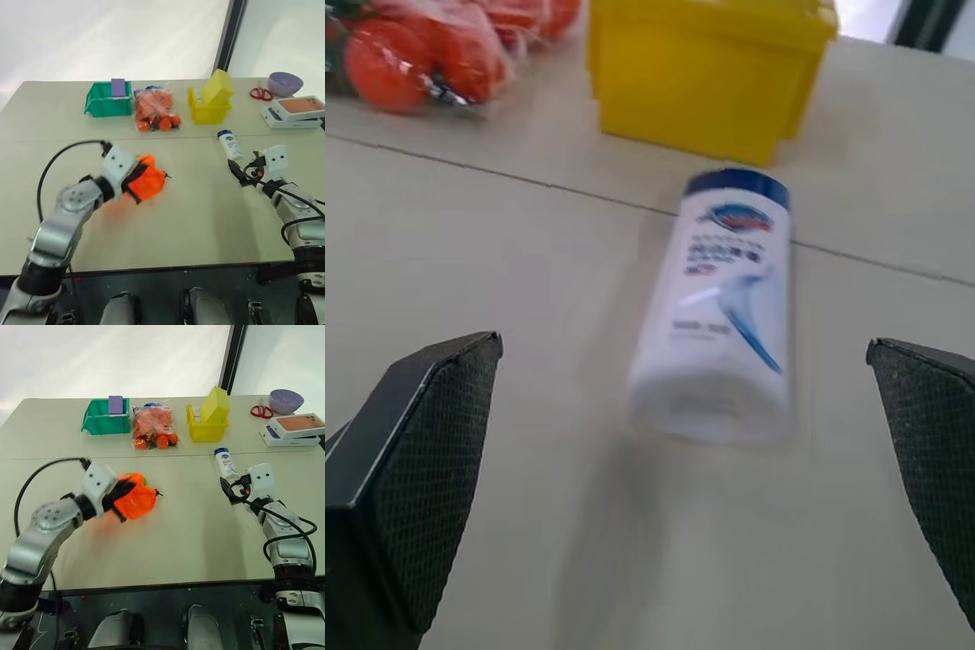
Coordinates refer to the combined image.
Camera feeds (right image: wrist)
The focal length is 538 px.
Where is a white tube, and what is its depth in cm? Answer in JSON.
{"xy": [716, 319], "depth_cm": 15.8}
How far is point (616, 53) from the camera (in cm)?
26.7
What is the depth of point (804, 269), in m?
0.233
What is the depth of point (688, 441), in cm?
16.1
